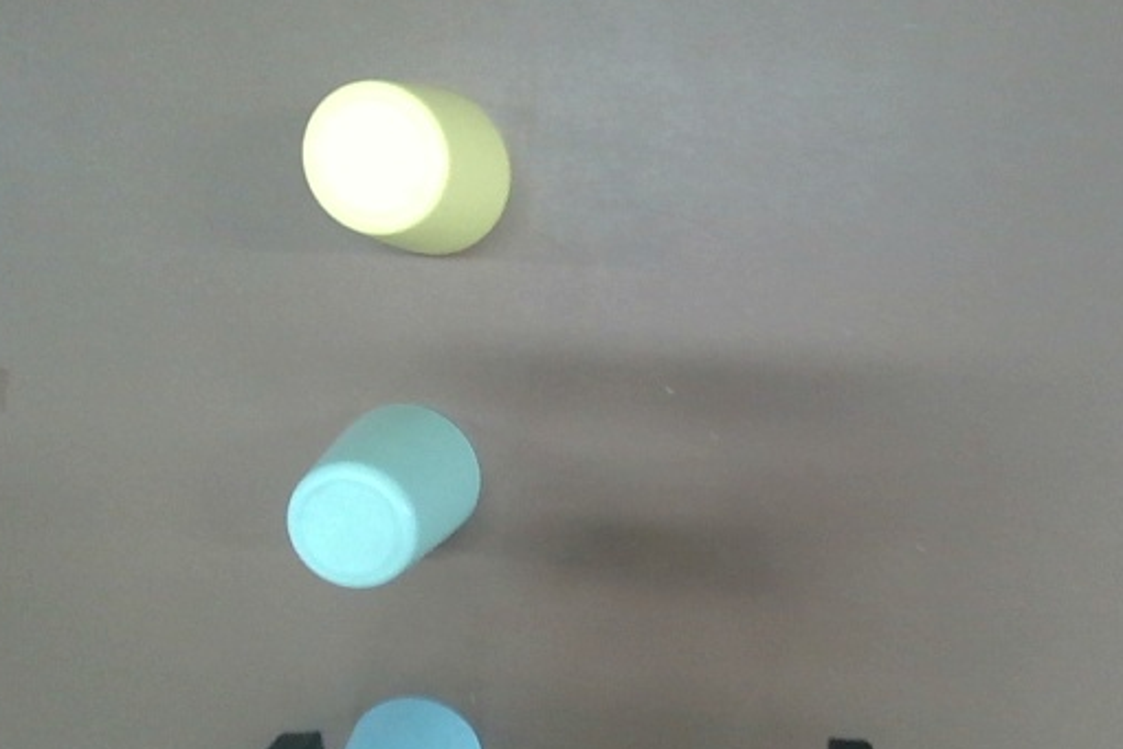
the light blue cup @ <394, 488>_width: 60 mm
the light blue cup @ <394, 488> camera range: 350 mm
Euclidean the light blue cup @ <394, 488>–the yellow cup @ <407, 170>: 126 mm
